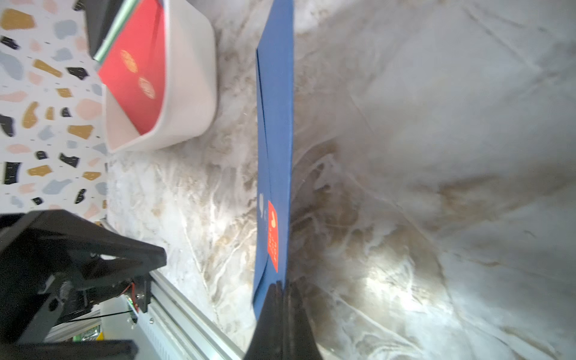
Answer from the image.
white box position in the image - column 190, row 87
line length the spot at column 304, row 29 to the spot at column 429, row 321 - 21.8 cm
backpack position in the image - No backpack visible
